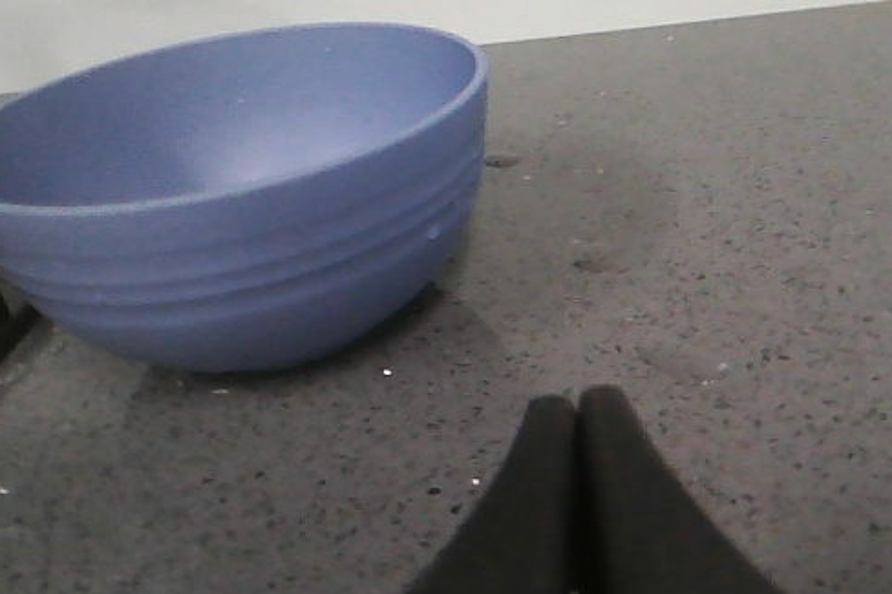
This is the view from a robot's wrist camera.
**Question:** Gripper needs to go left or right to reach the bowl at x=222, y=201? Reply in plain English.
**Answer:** Easy: left.

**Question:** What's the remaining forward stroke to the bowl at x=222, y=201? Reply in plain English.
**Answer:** Approximately 0.086 m.

